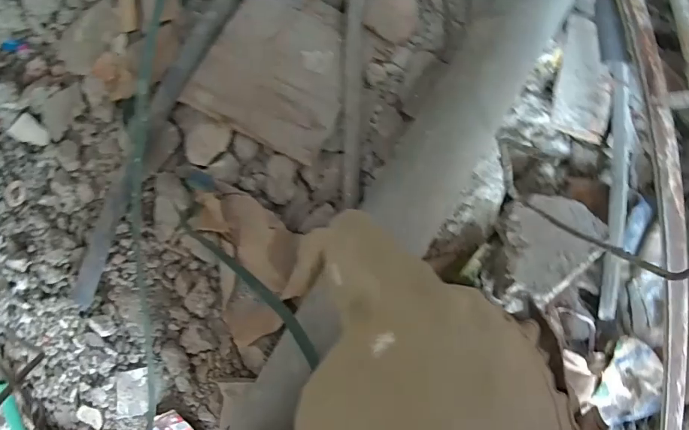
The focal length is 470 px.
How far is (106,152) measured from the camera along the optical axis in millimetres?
504

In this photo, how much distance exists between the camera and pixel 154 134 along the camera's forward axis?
1.634 feet

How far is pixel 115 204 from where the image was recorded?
0.48 metres

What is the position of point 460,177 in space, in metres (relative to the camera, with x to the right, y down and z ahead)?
(0.123, -0.041, 0.488)

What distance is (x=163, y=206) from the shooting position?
52.3 cm

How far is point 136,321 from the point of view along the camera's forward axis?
1.723 ft

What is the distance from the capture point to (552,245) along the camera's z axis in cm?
57.1

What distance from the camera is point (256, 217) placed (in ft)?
1.75

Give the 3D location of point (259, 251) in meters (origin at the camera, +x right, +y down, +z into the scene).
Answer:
(-0.099, 0.041, 0.530)

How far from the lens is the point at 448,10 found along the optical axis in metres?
0.58

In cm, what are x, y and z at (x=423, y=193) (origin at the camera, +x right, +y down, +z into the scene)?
(7.9, -2.2, 46.4)

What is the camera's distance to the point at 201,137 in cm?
52.5
